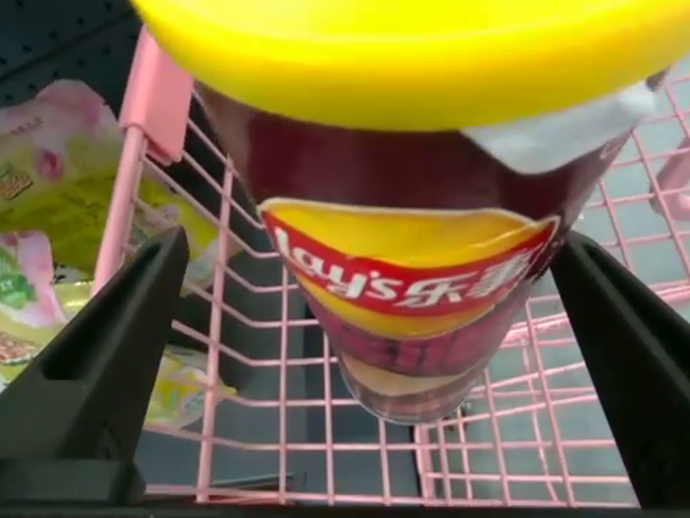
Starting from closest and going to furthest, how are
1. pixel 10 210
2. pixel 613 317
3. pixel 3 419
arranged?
1. pixel 3 419
2. pixel 613 317
3. pixel 10 210

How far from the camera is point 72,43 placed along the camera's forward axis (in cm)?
32.7

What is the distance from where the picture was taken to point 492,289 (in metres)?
0.079

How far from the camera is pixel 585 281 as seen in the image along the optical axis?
10.4cm

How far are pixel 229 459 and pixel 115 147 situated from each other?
227mm

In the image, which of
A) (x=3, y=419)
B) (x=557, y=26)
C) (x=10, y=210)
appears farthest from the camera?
(x=10, y=210)

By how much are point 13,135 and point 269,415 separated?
0.804ft

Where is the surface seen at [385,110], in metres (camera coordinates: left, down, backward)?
(-0.003, -0.012, -0.039)

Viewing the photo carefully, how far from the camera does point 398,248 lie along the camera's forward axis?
62 mm

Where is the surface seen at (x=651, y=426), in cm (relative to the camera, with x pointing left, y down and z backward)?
(-5.4, 2.9, -8.4)

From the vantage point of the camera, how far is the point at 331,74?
0.038m

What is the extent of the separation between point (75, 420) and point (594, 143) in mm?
76

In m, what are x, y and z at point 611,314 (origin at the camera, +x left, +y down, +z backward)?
(-0.053, 0.011, -0.094)

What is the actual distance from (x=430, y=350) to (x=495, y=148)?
0.215 feet

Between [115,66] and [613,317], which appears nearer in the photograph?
[613,317]

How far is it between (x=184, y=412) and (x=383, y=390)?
0.236 metres

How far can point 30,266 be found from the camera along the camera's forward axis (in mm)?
213

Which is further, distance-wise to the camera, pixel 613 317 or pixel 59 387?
pixel 613 317

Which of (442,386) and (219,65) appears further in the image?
(442,386)

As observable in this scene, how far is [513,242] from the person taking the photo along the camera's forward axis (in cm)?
6.4

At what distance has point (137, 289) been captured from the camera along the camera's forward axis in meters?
0.094

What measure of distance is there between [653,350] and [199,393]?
0.296 m

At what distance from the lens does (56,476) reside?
0.059 metres
